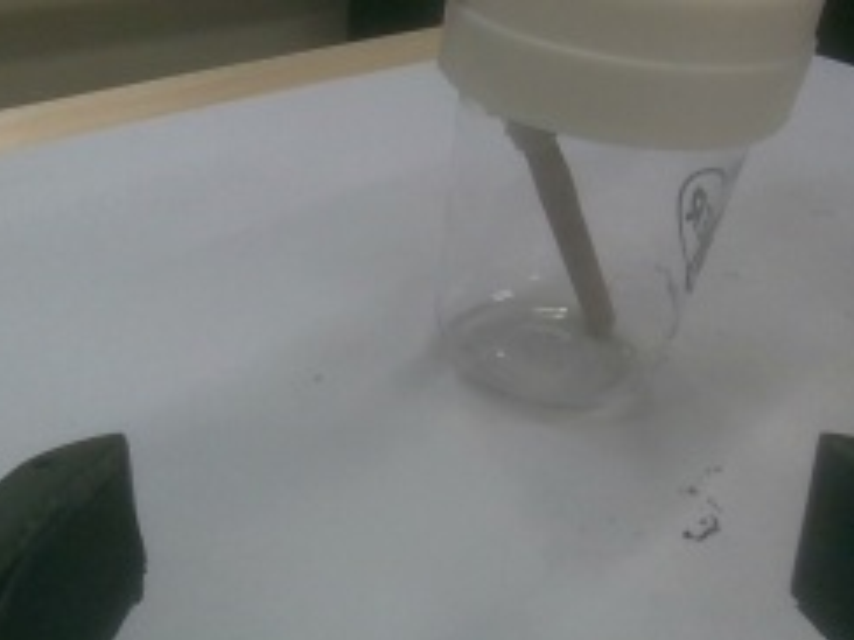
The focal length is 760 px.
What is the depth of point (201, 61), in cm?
153.8
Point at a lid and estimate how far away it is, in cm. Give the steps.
Pixel: (663, 75)
Opposite edges: (449, 75), (803, 75)
Apparent span = 803 − 449 = 354 px
Actual span ≈ 7.7 cm
Depth = focal length × actual span ÷ apparent span = 760 × 7.7 ÷ 354 = 16.5 cm
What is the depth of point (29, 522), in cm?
7.1
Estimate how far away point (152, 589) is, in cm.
17.1
